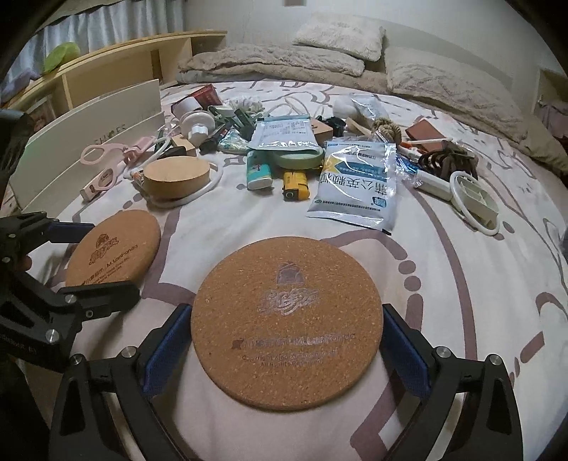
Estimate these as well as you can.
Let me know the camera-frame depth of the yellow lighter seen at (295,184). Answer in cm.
The camera is separated from the yellow lighter seen at (295,184) by 17.6 cm.
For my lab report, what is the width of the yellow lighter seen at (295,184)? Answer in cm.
To fit around the yellow lighter seen at (295,184), the fingers should spread 2.0 cm.
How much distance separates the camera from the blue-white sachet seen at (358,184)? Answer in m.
The distance between the lens and the blue-white sachet seen at (358,184) is 0.164 m.
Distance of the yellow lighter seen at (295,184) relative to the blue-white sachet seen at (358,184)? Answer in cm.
distance from the blue-white sachet seen at (358,184) to the yellow lighter seen at (295,184) is roughly 5.1 cm
